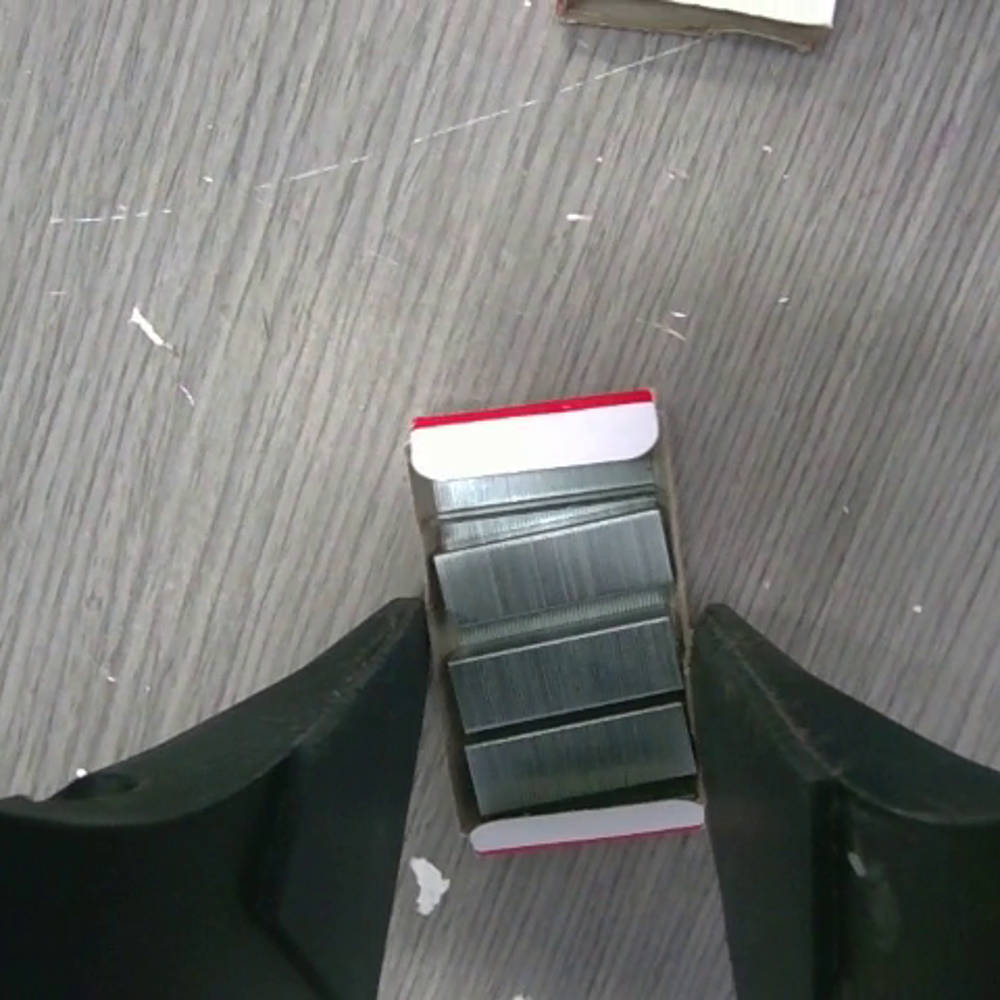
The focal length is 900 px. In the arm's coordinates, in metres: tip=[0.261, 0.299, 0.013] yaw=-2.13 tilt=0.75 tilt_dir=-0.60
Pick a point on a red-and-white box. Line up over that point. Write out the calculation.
Red-and-white box: at (592, 428)
Spot straight below the gripper: (554, 620)
Offset right in the picture ≈ 0.006 m
Offset up in the picture ≈ 0.032 m
Picture right, in the arm's axes = (cos(yaw), sin(yaw)) = (cos(-2.13), sin(-2.13)) = (-0.531, -0.848)
Picture up, in the arm's axes = (-sin(yaw), cos(yaw)) = (0.848, -0.531)
Move = offset right * picture right + offset up * picture up = 0.006 * (-0.531, -0.848) + 0.032 * (0.848, -0.531) = (0.024, -0.022) m
New position = tip + move = (0.261, 0.299) + (0.024, -0.022) = (0.285, 0.277) m
Length of the move = sqrt(0.024^2 + (-0.022)^2) = 0.033 m
Lined up already (within 0.02 m)? 0.033 >= 0.02, so no
